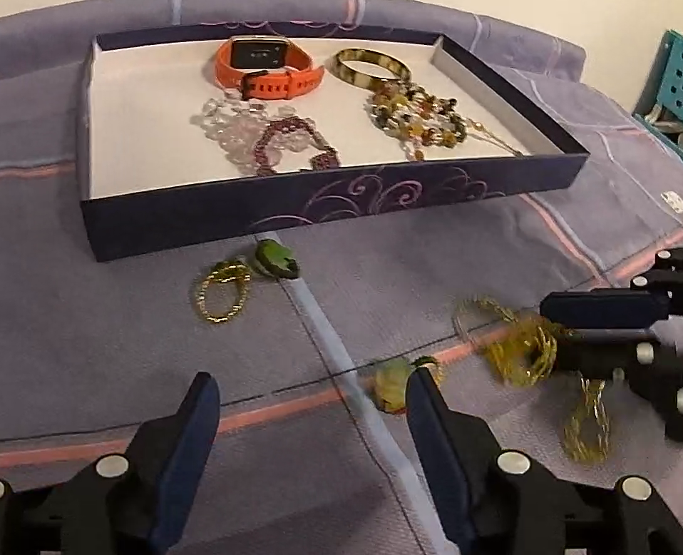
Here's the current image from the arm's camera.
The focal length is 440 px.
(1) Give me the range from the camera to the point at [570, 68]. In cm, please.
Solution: Depth: 54.7 cm.
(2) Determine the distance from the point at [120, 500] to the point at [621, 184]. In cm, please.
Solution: They're about 38.6 cm apart.
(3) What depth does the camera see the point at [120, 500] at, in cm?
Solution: I'd estimate 6.8 cm.
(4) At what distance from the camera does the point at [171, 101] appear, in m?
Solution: It's roughly 0.235 m from the lens.
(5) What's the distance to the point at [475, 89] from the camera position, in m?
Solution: That's 0.333 m.
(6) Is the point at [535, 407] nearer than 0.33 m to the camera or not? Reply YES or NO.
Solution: YES
